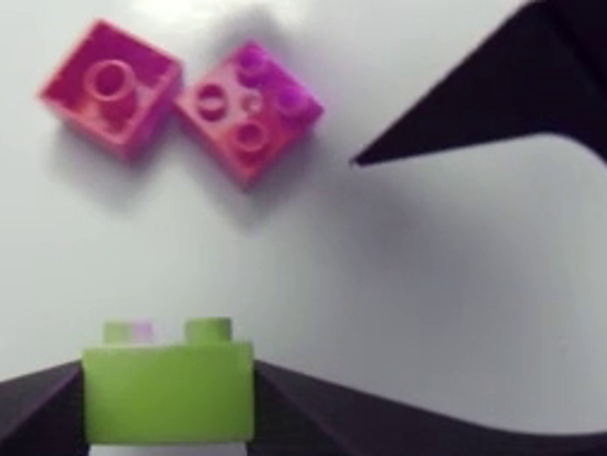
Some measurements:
### Which of these is closer to the viewer: the spot at pixel column 27, row 130 or the lime-green duplo brick at column 169, row 387?
Options: the spot at pixel column 27, row 130 | the lime-green duplo brick at column 169, row 387
the lime-green duplo brick at column 169, row 387

### What's the depth to the spot at pixel column 440, row 236?
Options: 0.18m | 0.29m
0.18m

### how far away is the spot at pixel column 46, row 313 from the camera in this shot
Options: 0.15m | 0.10m
0.15m

### Is it the case that the spot at pixel column 214, row 272 is closer to the camera than the spot at pixel column 577, row 44?
Options: No | Yes
No

### How far is the spot at pixel column 541, row 229 from where the picture was taken?
Options: 0.28m | 0.41m | 0.18m | 0.62m
0.18m

### What is the distance between the camera and the spot at pixel column 387, row 385?
Options: 0.04m | 0.08m | 0.17m
0.17m

